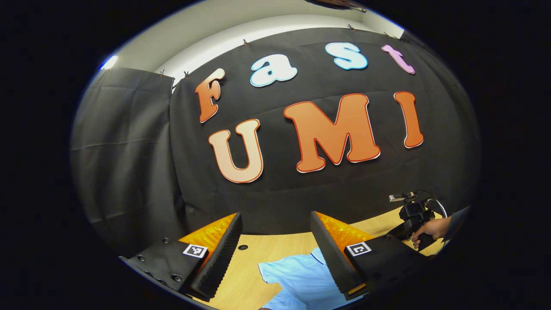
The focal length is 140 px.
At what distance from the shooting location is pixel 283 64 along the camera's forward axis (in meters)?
0.55

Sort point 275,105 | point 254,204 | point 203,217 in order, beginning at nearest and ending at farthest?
point 275,105
point 254,204
point 203,217

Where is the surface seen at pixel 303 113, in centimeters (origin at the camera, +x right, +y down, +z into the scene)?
(12.0, -21.5, 54.2)

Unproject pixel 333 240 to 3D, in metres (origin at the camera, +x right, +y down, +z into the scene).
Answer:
(0.046, 0.074, 0.083)

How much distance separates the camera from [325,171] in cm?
54.7

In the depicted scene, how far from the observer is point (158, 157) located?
722 millimetres

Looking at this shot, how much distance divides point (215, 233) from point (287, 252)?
0.56 m

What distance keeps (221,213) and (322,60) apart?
3.695 ft

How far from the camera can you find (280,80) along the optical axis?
56.3 centimetres

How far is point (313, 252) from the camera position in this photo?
1.389 feet

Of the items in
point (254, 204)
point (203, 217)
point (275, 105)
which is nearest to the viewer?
point (275, 105)

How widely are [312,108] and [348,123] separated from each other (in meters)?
0.17

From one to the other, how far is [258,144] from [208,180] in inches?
16.33

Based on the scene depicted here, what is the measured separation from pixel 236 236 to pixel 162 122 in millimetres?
1121

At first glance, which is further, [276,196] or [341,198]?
[276,196]

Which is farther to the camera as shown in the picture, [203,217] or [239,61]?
[203,217]

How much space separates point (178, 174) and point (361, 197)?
1128mm

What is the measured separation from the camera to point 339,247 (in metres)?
0.07

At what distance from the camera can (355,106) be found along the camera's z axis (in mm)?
471

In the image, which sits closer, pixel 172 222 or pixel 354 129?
pixel 354 129

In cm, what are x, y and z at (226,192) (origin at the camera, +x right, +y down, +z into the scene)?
(-27.7, 22.2, 72.5)

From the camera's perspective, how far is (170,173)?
2.500 feet

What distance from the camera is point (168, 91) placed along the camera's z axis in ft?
2.54
